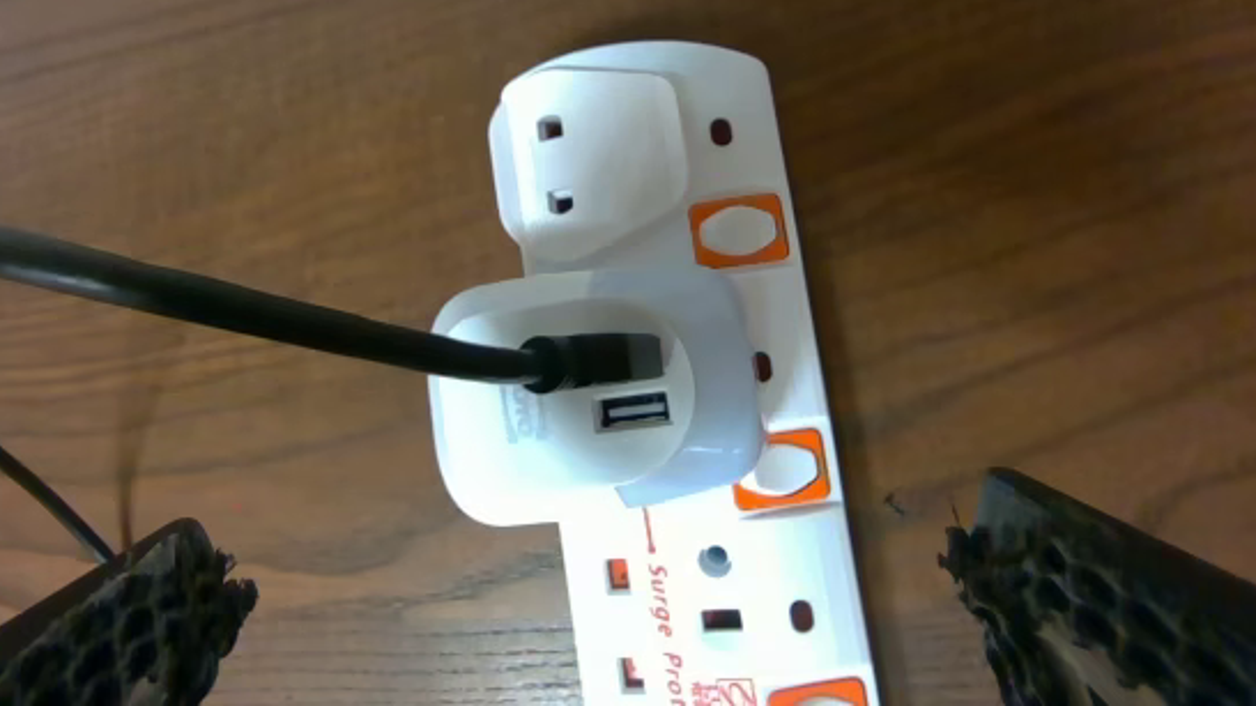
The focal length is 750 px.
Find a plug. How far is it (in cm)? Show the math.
Pixel: (555, 454)
Endpoints: (434, 413), (751, 371)
Size in pixels = sqrt((751 - 434)^2 + (413 - 371)^2) = 320 px
Physical size: about 6.3 cm
Depth = focal length * physical size / size in pixels = 750 * 6.3 / 320 = 14.8 cm
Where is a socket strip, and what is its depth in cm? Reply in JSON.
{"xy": [714, 582], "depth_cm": 16.4}
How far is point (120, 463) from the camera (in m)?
0.25
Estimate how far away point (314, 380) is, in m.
0.23
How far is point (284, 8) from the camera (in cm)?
24.1
